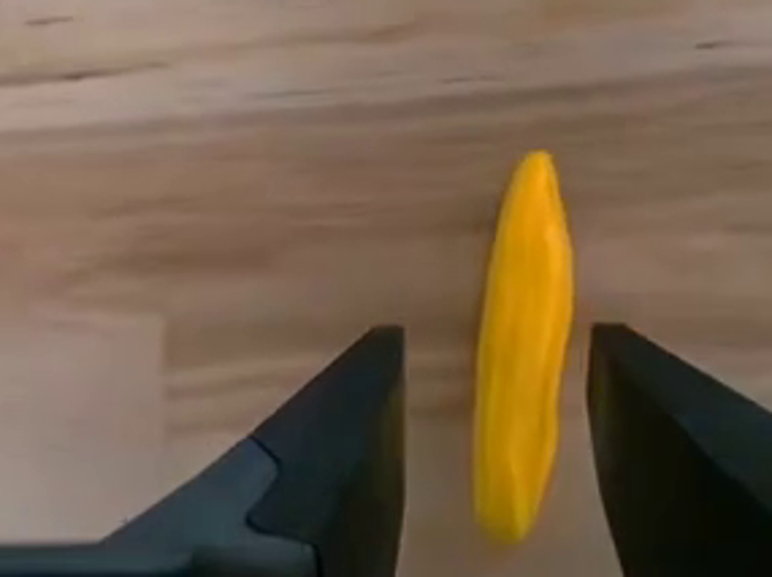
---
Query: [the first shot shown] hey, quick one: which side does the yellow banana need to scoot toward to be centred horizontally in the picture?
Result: left
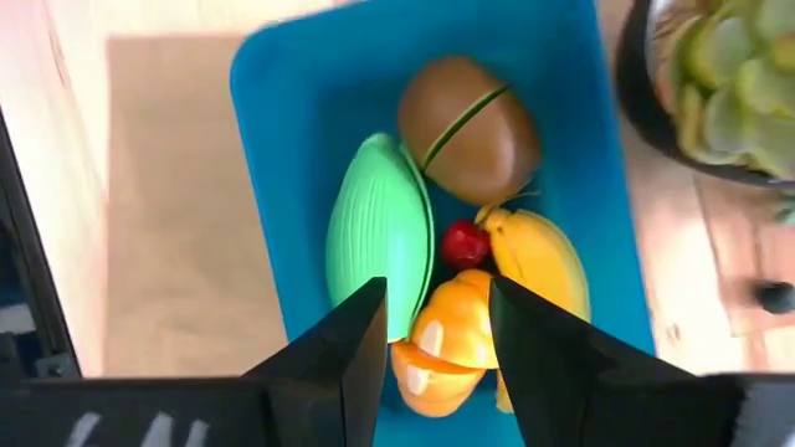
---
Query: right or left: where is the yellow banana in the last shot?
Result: right
